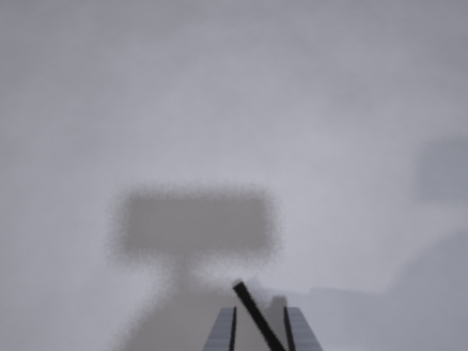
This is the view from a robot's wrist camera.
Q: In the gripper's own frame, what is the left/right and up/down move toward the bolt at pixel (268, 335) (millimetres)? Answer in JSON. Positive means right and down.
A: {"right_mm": 4, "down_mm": 10}
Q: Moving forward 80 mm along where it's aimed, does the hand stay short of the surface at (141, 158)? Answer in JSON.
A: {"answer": false}
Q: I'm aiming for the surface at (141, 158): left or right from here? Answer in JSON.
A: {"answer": "left"}
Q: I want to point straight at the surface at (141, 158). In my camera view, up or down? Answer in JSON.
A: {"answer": "up"}
